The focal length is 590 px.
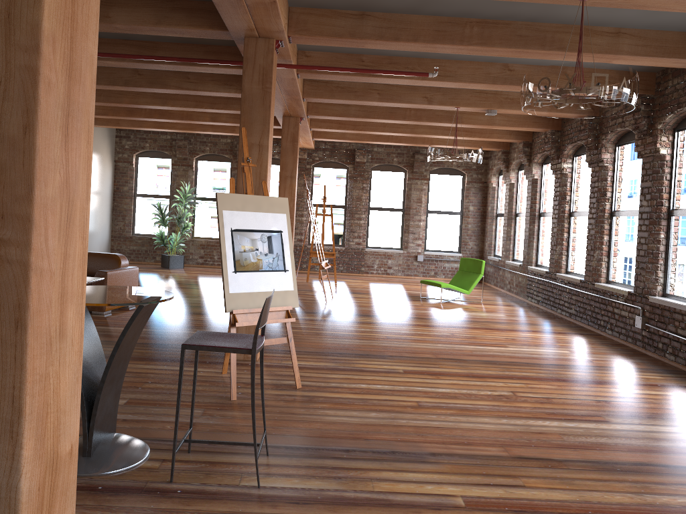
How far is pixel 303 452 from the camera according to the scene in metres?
3.56

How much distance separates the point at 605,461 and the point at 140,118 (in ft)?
33.7

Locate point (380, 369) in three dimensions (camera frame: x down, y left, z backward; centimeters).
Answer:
(133, -35, -565)

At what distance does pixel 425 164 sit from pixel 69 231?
13837 mm

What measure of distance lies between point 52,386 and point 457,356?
17.8 ft

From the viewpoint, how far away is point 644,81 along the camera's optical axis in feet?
23.6

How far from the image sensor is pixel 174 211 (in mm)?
14837

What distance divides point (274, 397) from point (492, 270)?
10.3 meters

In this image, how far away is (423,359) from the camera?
243 inches

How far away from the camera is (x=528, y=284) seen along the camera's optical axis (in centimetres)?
1145

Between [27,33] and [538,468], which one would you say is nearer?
[27,33]

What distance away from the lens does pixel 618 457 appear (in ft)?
12.3

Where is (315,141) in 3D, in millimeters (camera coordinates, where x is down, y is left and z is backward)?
(-2200, 694, -14813)

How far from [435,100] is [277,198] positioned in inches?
170

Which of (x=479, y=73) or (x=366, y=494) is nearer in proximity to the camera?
(x=366, y=494)

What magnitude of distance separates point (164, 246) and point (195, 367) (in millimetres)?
11989

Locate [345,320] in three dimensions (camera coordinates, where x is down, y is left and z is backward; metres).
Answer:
(1.26, -0.03, -8.19)

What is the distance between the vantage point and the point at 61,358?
1.42 m

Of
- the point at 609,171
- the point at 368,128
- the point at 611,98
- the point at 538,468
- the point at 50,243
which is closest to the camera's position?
the point at 50,243

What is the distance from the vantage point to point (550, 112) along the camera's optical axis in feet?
15.6

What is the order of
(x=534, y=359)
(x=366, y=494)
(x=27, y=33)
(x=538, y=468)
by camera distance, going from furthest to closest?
(x=534, y=359)
(x=538, y=468)
(x=366, y=494)
(x=27, y=33)

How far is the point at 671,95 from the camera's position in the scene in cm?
682

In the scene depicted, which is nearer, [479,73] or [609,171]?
[479,73]
